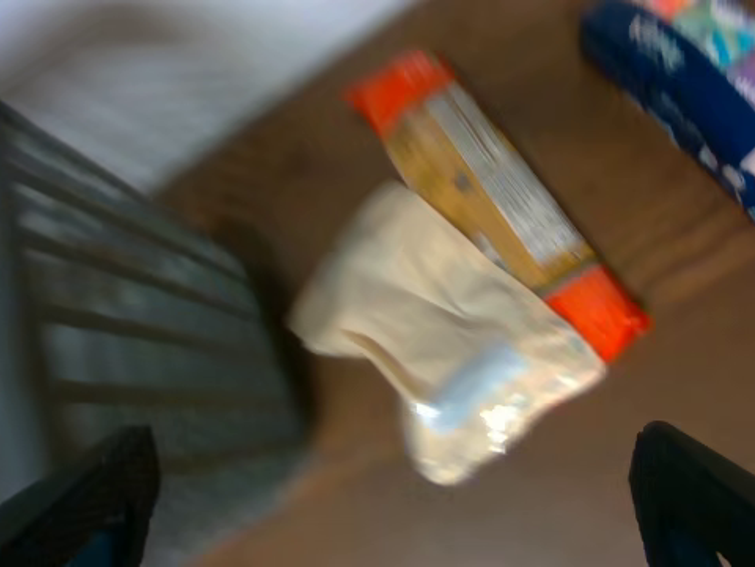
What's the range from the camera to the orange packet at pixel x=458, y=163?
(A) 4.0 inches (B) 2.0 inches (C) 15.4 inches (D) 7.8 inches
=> C
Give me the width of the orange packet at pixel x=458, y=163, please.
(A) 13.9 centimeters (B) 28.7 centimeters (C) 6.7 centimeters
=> C
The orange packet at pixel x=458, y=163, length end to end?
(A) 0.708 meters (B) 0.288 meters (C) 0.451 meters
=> B
